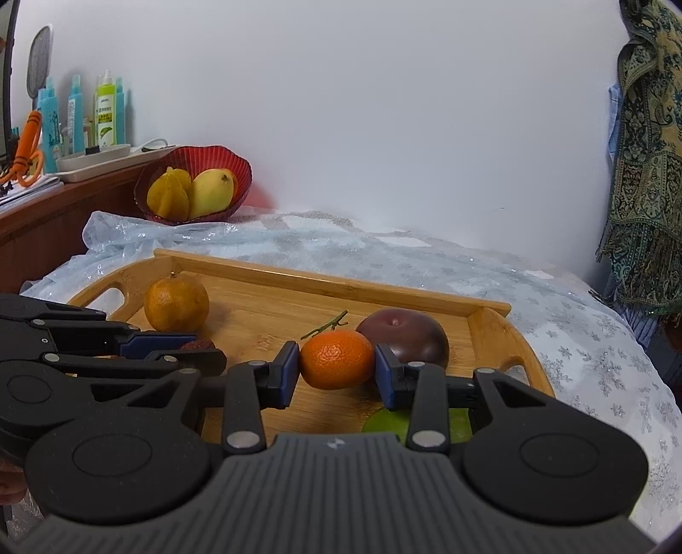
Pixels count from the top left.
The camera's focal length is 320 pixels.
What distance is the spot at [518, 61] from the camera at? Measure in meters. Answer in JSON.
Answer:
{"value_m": 0.409}
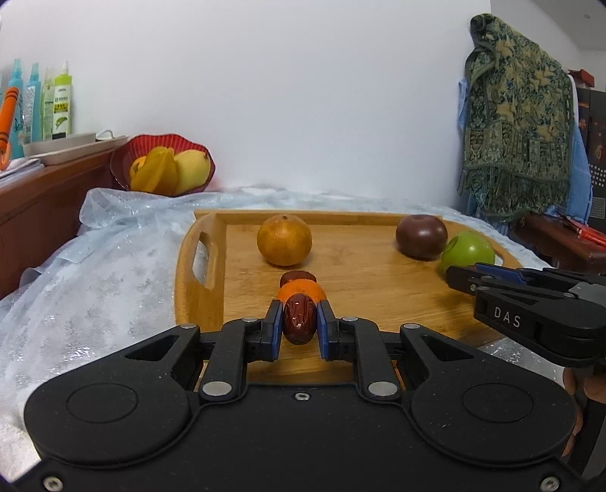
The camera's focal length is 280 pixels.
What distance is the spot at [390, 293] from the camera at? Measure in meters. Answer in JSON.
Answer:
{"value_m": 0.252}
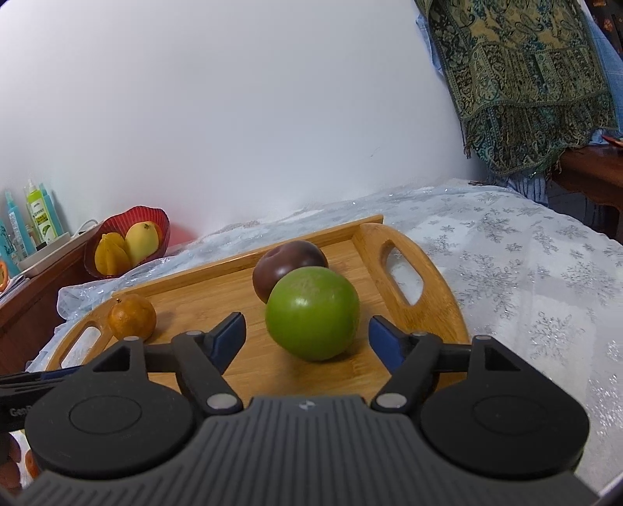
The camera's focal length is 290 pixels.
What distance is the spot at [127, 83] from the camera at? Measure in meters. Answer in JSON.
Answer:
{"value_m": 0.533}
